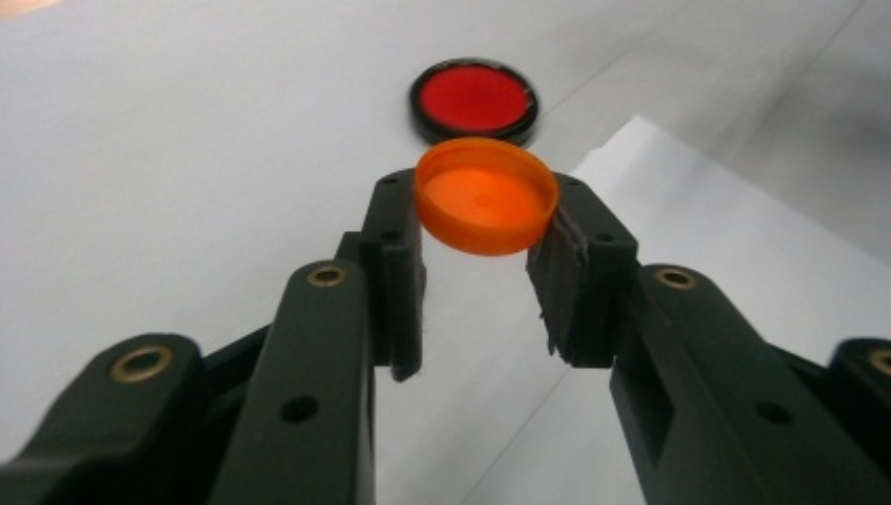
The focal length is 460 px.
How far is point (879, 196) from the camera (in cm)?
22.6
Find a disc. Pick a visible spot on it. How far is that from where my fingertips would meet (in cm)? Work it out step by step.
Where the fingertips would meet: at (465, 233), depth: about 10.8 cm
Disc: at (473, 99), depth: about 23.9 cm
Forward = object depth - fingertip depth = 23.9 - 10.8 = 13.1 cm
Right of the fingertips: about 1.0 cm
Down from the fingertips: about -7.5 cm
Total distance = sqrt(forward^2 + right^2 + down^2) = sqrt(13.1^2 + 1.0^2 + (-7.5)^2) = 15.1 cm
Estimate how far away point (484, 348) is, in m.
0.17
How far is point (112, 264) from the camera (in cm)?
18.6
